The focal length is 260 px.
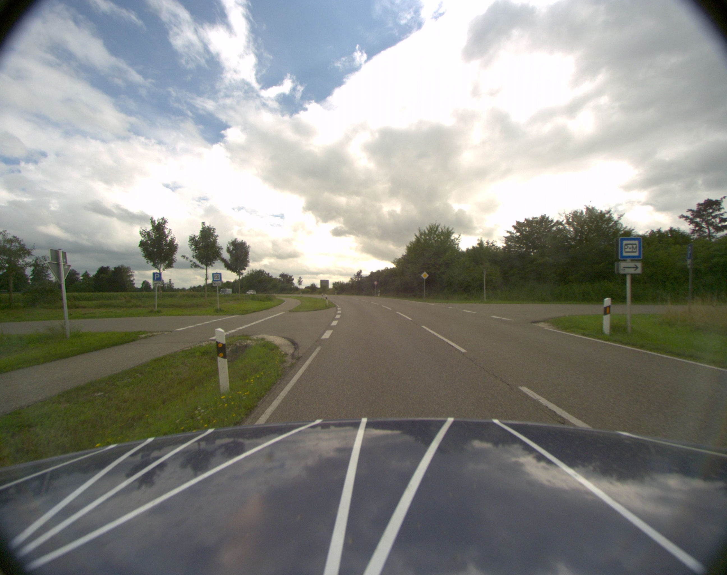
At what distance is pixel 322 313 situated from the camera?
58.7 ft

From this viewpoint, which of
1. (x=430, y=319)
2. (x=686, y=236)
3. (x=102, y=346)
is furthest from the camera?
(x=686, y=236)

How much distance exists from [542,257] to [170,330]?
95.7 ft

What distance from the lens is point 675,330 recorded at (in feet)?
25.9

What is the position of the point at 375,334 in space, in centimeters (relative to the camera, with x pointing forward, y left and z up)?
(918, -40, -157)

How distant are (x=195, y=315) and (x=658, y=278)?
110ft

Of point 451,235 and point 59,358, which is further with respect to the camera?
point 451,235

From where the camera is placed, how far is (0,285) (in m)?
17.4

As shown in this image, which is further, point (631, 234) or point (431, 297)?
point (431, 297)

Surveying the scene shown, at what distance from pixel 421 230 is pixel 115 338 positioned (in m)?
31.2

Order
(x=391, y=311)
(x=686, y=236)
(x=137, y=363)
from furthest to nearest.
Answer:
(x=686, y=236), (x=391, y=311), (x=137, y=363)

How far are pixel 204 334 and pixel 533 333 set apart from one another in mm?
12312

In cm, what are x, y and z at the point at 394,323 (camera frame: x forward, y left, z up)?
(1141, -132, -149)

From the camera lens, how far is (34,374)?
6026 mm

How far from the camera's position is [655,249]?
19.5 metres

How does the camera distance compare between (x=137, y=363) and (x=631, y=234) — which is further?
(x=631, y=234)

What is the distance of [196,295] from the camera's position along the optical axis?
26212 millimetres

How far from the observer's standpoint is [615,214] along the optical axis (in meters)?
21.1

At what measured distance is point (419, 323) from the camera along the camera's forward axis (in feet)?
36.3

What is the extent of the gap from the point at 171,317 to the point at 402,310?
50.9 ft

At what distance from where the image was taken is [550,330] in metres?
8.81

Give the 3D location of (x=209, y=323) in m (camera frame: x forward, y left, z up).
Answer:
(13.86, 8.46, -1.81)

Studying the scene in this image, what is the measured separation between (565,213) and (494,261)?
283 inches
